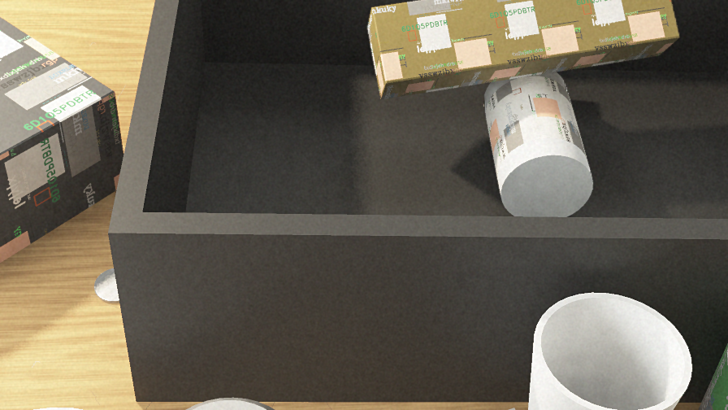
- What depth would a depth sensor at the camera report for the box at x=509, y=39?
[a] 88 inches
[b] 166 inches
[c] 24 inches
[d] 46 inches
- [c]
- please estimate depth for the bottle at x=537, y=146
[a] 42 inches
[b] 24 inches
- [b]
- Kindly provide the distance between the bottle at x=537, y=146 and the box at x=509, y=39.
[a] 1 inch
[b] 3 inches
[c] 2 inches
- [b]
- From where this photo was taken, how far away is the surface at x=353, y=31?
[a] 13 inches
[b] 29 inches
- [b]
